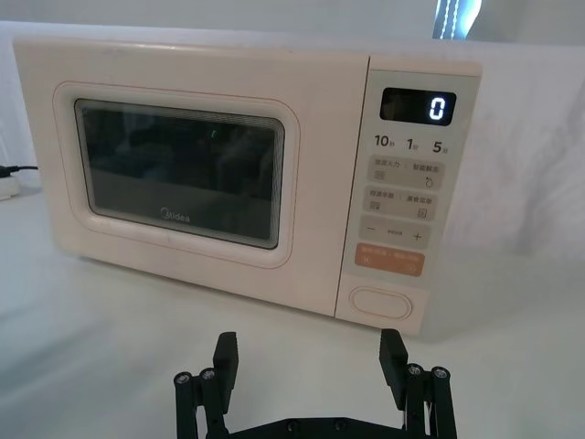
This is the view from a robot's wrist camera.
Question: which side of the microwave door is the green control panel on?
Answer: Right side, but it's whitish, not green

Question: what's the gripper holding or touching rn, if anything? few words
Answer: Nothing, jaws are empty

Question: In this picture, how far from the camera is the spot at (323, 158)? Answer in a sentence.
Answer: The distance between the lens and the spot at (323, 158) is 301 mm.

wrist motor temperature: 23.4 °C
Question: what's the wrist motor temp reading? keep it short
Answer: 23.4 °C

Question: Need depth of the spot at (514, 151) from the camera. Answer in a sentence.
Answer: The estimated depth of the spot at (514, 151) from the camera is 566 mm.

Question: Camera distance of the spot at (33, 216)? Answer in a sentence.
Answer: From the look of it, the spot at (33, 216) is 545 mm from the camera.

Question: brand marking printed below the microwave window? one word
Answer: Midea

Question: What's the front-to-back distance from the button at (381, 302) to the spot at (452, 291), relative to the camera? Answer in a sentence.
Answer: Along the viewing axis, the spot at (452, 291) lies beyond the button at (381, 302) by 108 mm.

